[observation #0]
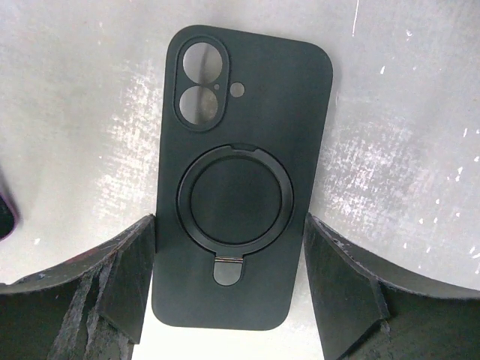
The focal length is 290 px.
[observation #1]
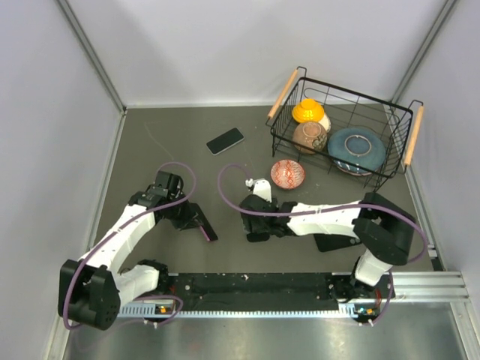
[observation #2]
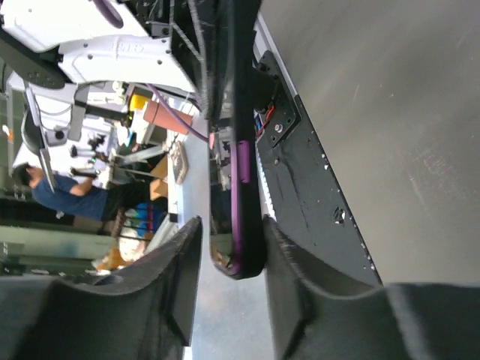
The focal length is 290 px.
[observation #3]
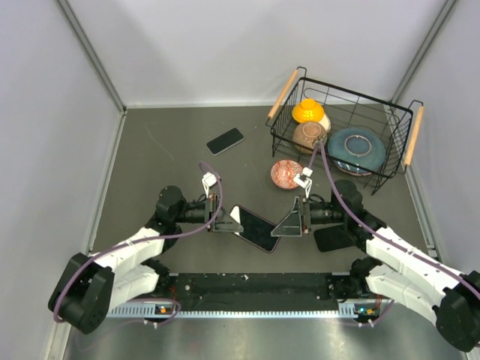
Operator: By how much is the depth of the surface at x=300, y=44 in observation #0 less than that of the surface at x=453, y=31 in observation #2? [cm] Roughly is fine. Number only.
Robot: 13
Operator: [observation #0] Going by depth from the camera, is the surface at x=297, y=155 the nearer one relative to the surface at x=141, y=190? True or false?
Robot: true
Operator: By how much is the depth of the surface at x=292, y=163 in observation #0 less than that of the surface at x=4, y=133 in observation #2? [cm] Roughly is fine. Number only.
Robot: 303
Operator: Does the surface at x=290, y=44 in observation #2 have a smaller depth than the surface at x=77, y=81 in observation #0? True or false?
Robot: false
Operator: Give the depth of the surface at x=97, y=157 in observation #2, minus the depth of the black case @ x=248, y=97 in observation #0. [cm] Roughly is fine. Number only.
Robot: 288
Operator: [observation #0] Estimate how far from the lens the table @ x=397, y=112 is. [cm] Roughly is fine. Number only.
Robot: 14
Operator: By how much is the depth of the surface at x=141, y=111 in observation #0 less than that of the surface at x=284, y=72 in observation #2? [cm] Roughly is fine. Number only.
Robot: 34
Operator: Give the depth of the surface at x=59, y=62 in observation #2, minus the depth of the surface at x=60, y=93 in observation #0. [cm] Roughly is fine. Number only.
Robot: 25
